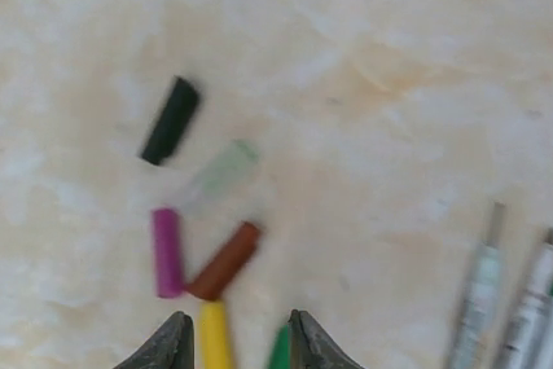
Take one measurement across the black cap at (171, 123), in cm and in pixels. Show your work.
Physical size ≈ 4.0 cm
Opposite edges: (153, 163), (190, 83)
Size in pixels = √((190 - 153)² + (163 - 83)²) = 88 px
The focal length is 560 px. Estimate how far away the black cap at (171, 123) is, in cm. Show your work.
Depth = focal length × physical size / size in pixels = 560 × 4.0 / 88 = 25.5 cm
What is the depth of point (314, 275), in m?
0.257
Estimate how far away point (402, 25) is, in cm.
25.0
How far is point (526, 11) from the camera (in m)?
0.242
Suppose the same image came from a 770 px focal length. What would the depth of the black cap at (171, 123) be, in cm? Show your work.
Depth = focal length × physical size / size in pixels = 770 × 4.0 / 88 = 35.0 cm
